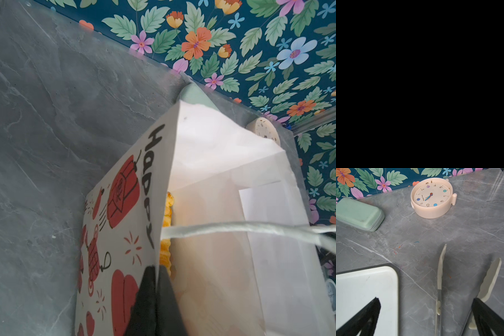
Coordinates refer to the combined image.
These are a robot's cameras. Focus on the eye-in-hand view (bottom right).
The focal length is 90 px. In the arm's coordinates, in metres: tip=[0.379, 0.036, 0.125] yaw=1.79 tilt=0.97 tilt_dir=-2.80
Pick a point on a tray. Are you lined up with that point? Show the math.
Tray: at (343, 295)
Spot straight below the gripper: (434, 303)
Gap right in the picture ≈ -0.215 m
Gap up in the picture ≈ 0.015 m
Picture right, in the arm's axes = (cos(yaw), sin(yaw)) = (cos(1.79), sin(1.79)) = (-0.217, 0.976)
Picture up, in the arm's axes = (-sin(yaw), cos(yaw)) = (-0.976, -0.217)
Move = gap right × picture right + gap up × picture up = -0.215 × (-0.217, 0.976) + 0.015 × (-0.976, -0.217) = (0.032, -0.213) m
Target = tip + move = (0.379, 0.036) + (0.032, -0.213) = (0.411, -0.177) m
Distance to move = √(0.032² + (-0.213)²) = 0.215 m
Lined up (within 0.02 m)? 0.215 ≥ 0.02, so no
